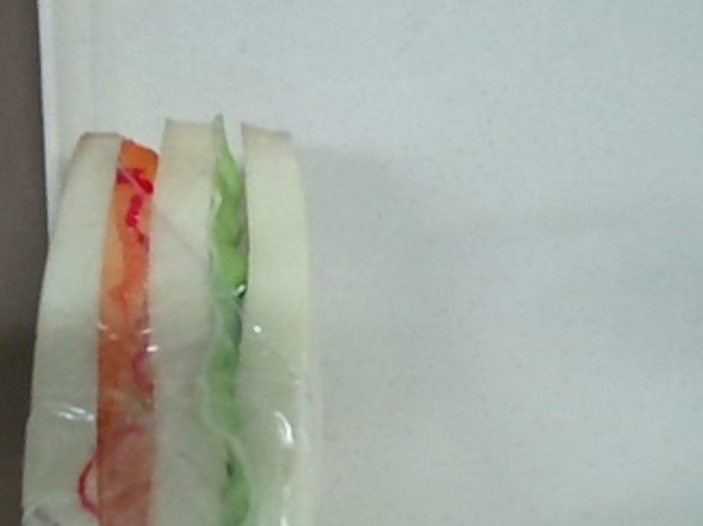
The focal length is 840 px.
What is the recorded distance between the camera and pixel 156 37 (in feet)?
0.691

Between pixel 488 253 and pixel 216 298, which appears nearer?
pixel 216 298

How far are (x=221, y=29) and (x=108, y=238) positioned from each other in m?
0.098

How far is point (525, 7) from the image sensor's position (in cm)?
22.4

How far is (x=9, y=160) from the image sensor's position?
0.682 feet

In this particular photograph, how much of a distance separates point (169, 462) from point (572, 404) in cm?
13.9

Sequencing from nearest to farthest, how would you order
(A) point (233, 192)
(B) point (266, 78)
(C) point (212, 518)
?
(C) point (212, 518), (A) point (233, 192), (B) point (266, 78)

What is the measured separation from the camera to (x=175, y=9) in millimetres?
211

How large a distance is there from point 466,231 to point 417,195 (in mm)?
16

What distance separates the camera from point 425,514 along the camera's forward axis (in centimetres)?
22.2

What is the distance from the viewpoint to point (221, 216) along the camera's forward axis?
0.139m

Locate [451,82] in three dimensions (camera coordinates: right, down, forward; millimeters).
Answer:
(26, -47, 221)

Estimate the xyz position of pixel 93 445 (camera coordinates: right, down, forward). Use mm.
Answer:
(-37, 26, 118)

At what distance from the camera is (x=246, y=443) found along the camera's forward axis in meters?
0.121

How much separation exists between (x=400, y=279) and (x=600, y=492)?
0.263 feet

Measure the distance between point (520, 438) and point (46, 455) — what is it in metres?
0.141

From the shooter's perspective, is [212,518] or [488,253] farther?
[488,253]

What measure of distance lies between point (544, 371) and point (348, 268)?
0.196 feet

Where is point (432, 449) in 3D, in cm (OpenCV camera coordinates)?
(2.1, 5.0, 22.2)

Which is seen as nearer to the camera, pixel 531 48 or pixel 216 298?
pixel 216 298

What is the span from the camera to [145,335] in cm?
12.6

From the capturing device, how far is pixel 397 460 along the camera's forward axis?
221mm

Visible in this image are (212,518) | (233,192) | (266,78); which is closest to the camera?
(212,518)
